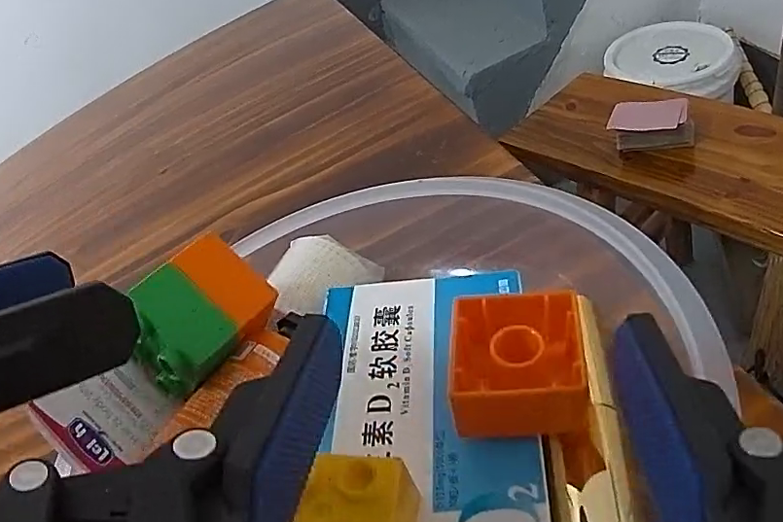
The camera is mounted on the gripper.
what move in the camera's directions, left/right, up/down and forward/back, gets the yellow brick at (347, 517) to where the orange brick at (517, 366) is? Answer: 36 mm to the right / 25 mm up / 28 mm forward.
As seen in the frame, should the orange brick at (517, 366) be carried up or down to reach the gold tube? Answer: Down.
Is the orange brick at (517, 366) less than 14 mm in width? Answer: Nope.
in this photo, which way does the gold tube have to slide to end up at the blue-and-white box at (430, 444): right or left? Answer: Left.
